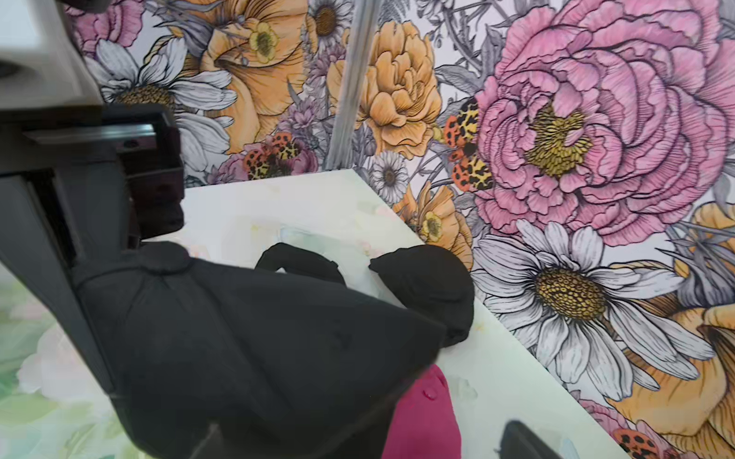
**Question:** What distance separates the point at (x=127, y=167) from the camera? Answer in centimeters.
**Answer:** I'd say 15.2 cm.

**Question:** What distance separates the point at (x=93, y=231) from the camera? Answer in centimeters.
**Answer:** I'd say 12.0 cm.

**Question:** What distance separates the point at (x=10, y=230) from the camera? Answer in centimeters.
**Answer:** I'd say 10.7 cm.

**Question:** What distance separates the point at (x=387, y=205) from the camera? Answer in centimeters.
**Answer:** I'd say 77.3 cm.

**Question:** What distance separates the point at (x=346, y=255) from the camera? Answer in centimeters.
**Answer:** I'd say 61.8 cm.

**Question:** What distance separates the point at (x=392, y=399) from the camera? Answer in centimeters.
**Answer:** I'd say 14.1 cm.

**Question:** How far from the camera would you say the point at (x=294, y=369) is? Answer in centimeters.
**Answer:** It's 12.4 cm away.

